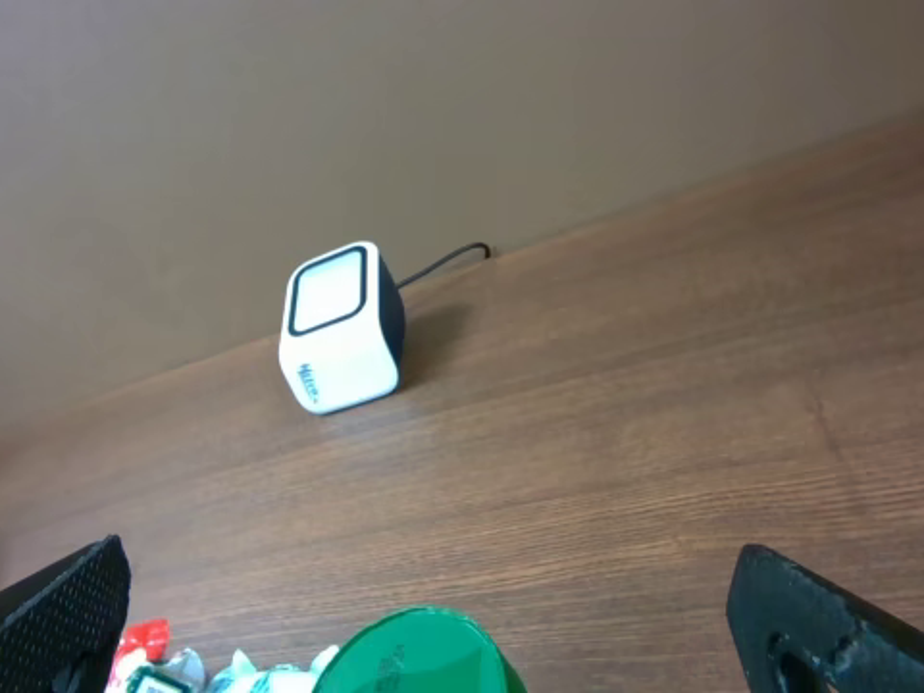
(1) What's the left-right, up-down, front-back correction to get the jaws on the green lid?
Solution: left by 0.1 in, down by 3.6 in and forward by 2.4 in
